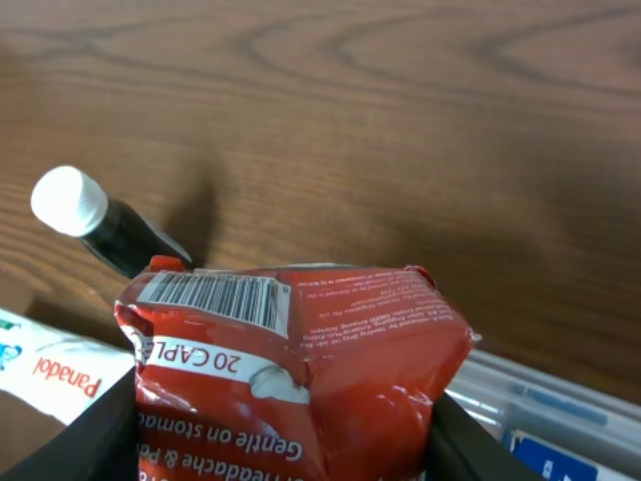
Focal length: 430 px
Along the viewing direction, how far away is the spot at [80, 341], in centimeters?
approximately 25.6 cm

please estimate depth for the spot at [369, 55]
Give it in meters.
approximately 0.336 m

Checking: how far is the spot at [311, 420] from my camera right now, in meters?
approximately 0.069 m

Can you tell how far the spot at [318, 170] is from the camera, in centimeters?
approximately 30.2 cm

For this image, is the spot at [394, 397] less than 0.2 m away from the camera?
yes

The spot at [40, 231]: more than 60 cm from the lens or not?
no

